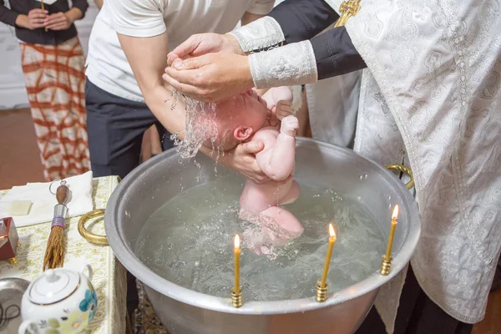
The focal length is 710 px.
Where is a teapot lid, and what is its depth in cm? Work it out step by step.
Location: (53, 286)
Endpoints: (28, 296), (79, 275)
Size in pixels = √((79 - 28)² + (296 - 275)²) = 55 px
Actual size ≈ 9.3 cm
Depth = focal length × actual size / size in pixels = 710 × 9.3 / 55 = 120.1 cm
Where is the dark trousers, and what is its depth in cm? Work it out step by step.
Location: (118, 143)
Endpoints: (112, 94), (132, 311)
Size in pixels = √((132 - 112)² + (311 - 94)²) = 218 px
Actual size ≈ 59.1 cm
Depth = focal length × actual size / size in pixels = 710 × 59.1 / 218 = 192.5 cm
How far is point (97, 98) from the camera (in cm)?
189.2
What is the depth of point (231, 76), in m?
1.390
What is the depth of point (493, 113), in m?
1.429
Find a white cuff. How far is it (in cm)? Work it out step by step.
Location: (284, 66)
Endpoints: (250, 72), (316, 61)
Size in pixels = √((316 - 250)² + (72 - 61)²) = 67 px
Actual size ≈ 12.9 cm
Depth = focal length × actual size / size in pixels = 710 × 12.9 / 67 = 136.7 cm
